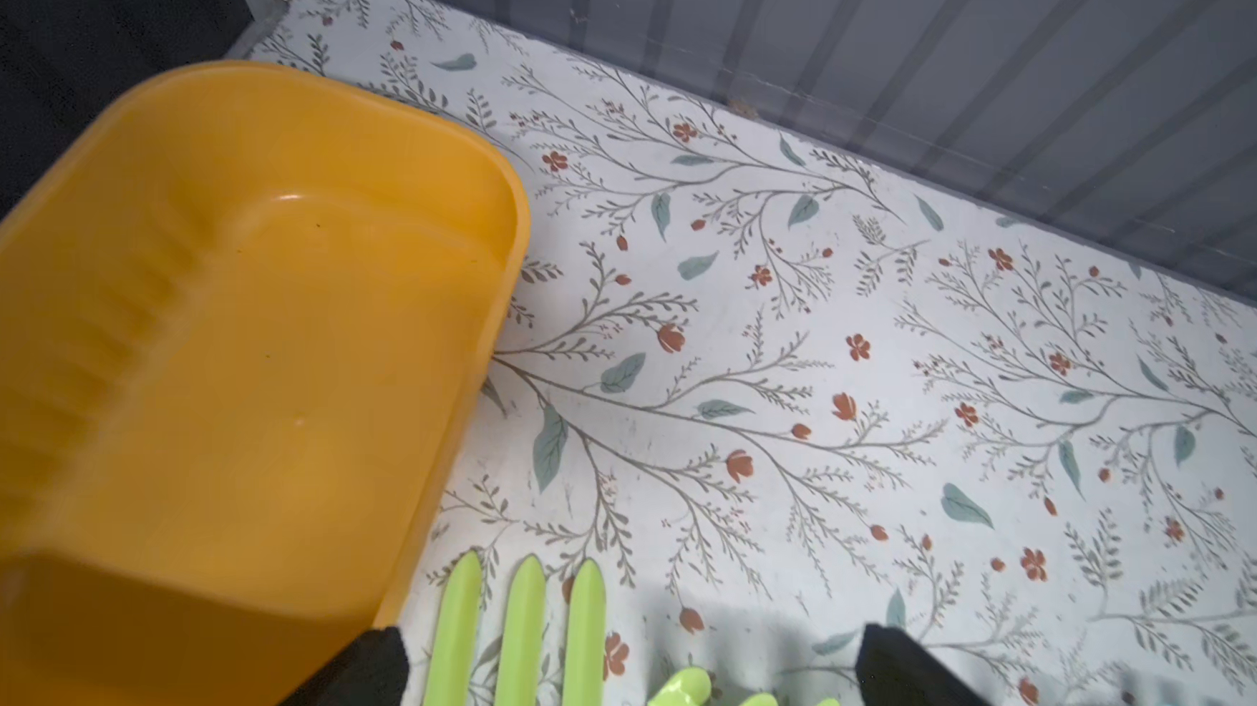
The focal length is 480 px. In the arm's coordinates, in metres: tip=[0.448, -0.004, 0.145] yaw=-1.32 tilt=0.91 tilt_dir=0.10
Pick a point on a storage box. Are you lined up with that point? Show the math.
Storage box: pixel (236, 322)
Going straight down, the gripper lands at: (571, 632)
Error right in the image ≈ -0.164 m
Error up in the image ≈ 0.126 m
Image right, in the arm's axes = (cos(yaw), sin(yaw)) = (cos(-1.32), sin(-1.32)) = (0.248, -0.969)
Image up, in the arm's axes = (-sin(yaw), cos(yaw)) = (0.969, 0.248)
Move = error right × image right + error up × image up = -0.164 × (0.248, -0.969) + 0.126 × (0.969, 0.248) = (0.081, 0.190) m
Goal = tip + move = (0.448, -0.004) + (0.081, 0.190) = (0.529, 0.186) m
Length of the move = √(0.081² + 0.190²) = 0.207 m
Lined up (within 0.02 m)? 0.207 ≥ 0.02, so no
